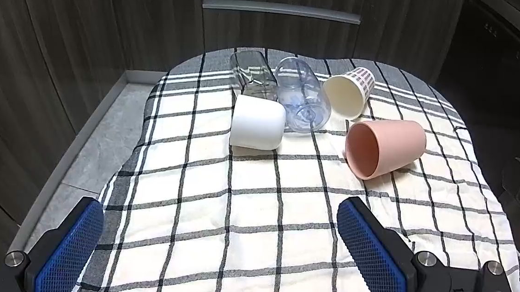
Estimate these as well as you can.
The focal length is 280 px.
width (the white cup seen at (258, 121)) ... 6.4 cm
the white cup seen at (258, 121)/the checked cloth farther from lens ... The white cup
